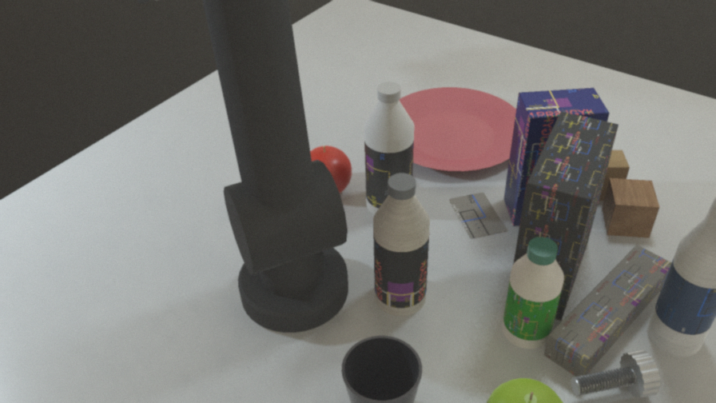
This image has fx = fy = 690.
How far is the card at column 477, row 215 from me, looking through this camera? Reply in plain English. The card at column 477, row 215 sits about 96.6 centimeters away.
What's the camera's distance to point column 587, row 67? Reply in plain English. 126.1 centimeters from the camera.
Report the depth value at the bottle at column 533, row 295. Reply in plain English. About 73.5 centimeters.
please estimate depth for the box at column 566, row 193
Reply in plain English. About 70.6 centimeters from the camera.
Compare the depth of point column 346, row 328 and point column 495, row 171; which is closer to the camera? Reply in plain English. Point column 346, row 328 is closest.
